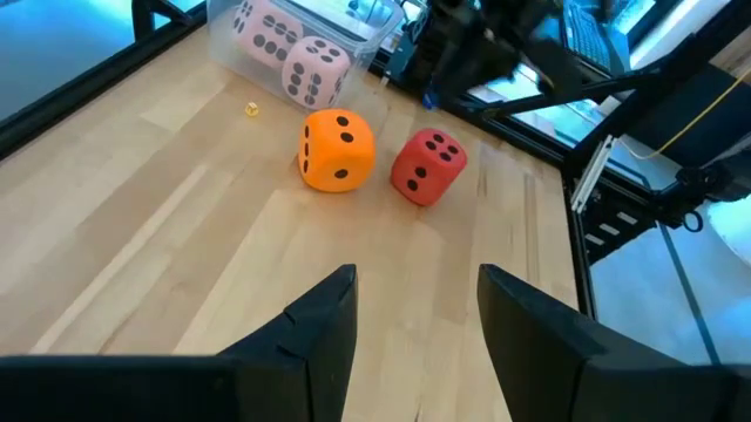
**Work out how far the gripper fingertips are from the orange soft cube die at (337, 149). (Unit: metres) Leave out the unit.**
0.36

